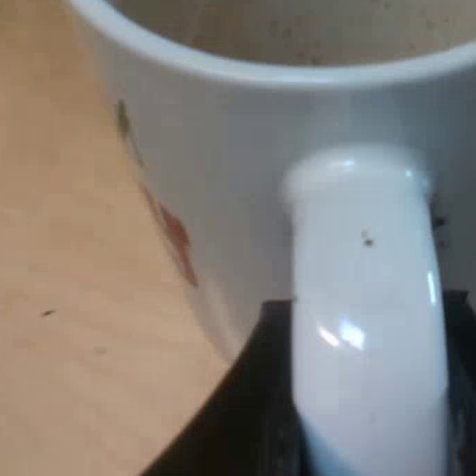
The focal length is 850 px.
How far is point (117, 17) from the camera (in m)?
0.103
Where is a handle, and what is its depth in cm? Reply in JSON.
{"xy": [368, 311], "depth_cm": 8.7}
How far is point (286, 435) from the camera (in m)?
0.080
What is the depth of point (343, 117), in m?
0.098
